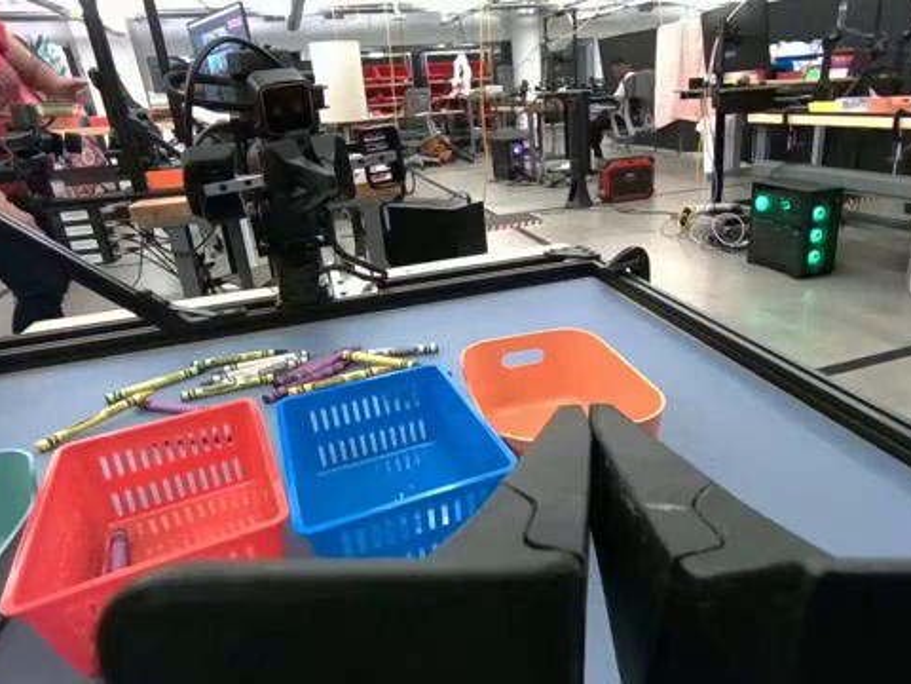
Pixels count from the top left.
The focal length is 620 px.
the blue tray at (399, 462) vert. offset from the tool axis, wrist cam (inches): down by 6.8
the orange tray at (541, 371) depth along approach from the jaw tips (inches): 13.7
gripper lateral delta to the blue tray at (399, 462) (inches): left by 3.9
jaw tips to the blue tray at (399, 462) forward along the gripper's pointing direction (inches): 10.8
